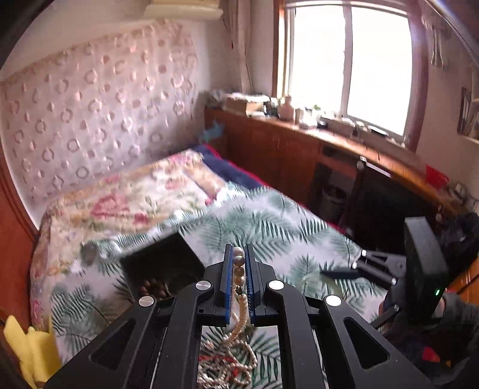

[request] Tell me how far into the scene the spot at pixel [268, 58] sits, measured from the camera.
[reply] Depth: 1.5 metres.
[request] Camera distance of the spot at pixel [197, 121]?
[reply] Its depth is about 2.1 metres.
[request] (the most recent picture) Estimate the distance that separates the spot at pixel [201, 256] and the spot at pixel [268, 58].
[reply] approx 2.1 metres
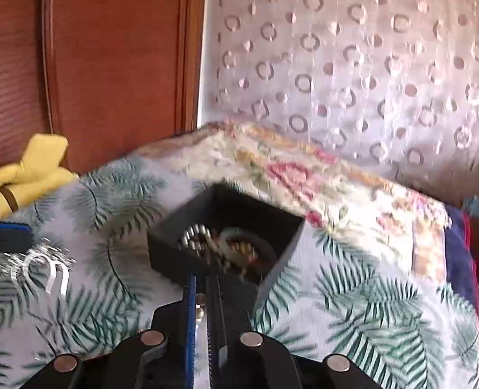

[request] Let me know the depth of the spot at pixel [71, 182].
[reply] That's 0.4 metres.
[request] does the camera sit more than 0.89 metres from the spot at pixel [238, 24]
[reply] Yes.
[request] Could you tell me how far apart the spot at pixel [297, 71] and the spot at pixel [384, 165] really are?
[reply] Around 1.0 metres.
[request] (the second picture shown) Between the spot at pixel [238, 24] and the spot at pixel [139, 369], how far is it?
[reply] My estimate is 2.4 metres.
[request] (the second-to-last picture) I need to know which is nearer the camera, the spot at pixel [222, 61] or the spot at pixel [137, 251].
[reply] Going with the spot at pixel [137, 251].
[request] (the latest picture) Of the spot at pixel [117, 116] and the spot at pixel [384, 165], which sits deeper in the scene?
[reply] The spot at pixel [384, 165] is further.
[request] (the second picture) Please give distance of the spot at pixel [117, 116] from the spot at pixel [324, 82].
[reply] Close to 1.5 metres.
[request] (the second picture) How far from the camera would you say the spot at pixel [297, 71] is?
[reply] 1.9 metres.
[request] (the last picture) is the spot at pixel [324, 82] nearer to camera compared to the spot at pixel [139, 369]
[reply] No.
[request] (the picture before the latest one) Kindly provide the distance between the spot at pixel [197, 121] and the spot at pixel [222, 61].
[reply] Somewhere around 0.9 metres.
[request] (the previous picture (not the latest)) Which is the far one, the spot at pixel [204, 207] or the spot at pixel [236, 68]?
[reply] That's the spot at pixel [236, 68].
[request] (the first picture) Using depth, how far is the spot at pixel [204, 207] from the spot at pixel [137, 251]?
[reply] Looks like 0.6 metres.
